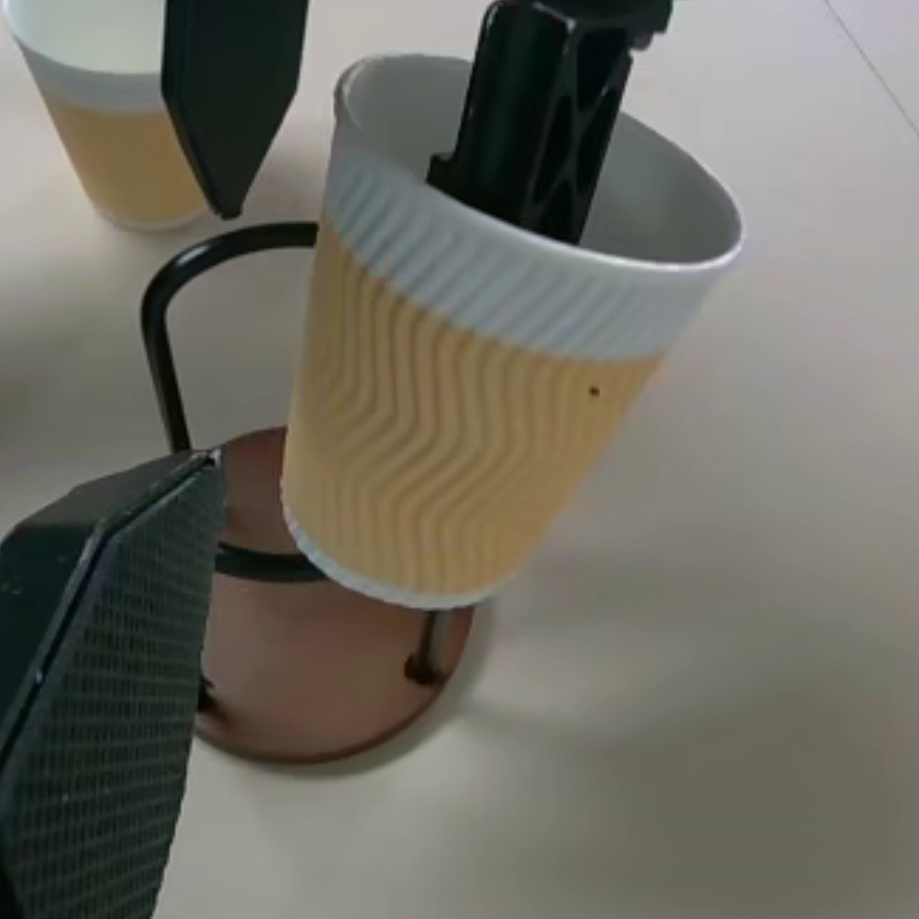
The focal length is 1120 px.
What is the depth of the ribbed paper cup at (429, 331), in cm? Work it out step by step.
Physical span ≈ 6.5 cm
Opposite edges: (303, 313), (661, 365)
Span in pixels = √((661 − 303)² + (365 − 313)²) = 362 px
Distance = focal length × physical span / span in pixels = 1120 × 6.5 / 362 = 20.1 cm
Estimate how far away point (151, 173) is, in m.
0.384
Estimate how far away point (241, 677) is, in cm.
32.3
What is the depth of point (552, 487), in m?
0.212
